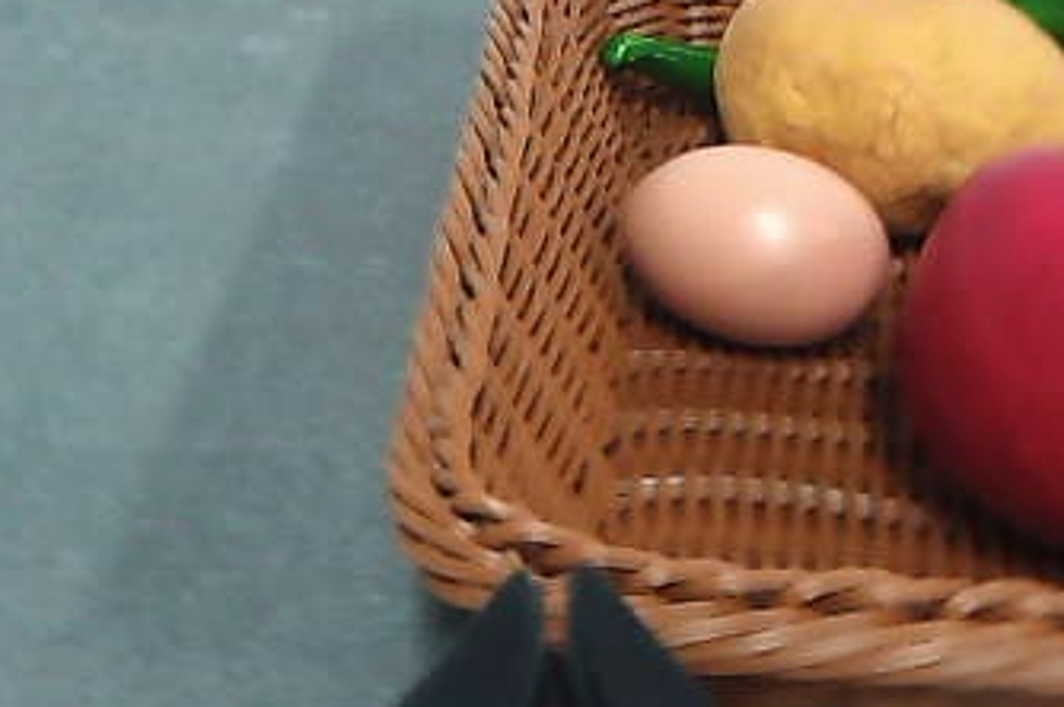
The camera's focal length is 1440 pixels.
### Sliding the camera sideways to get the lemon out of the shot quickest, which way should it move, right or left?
left

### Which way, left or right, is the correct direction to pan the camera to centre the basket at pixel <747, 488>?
right

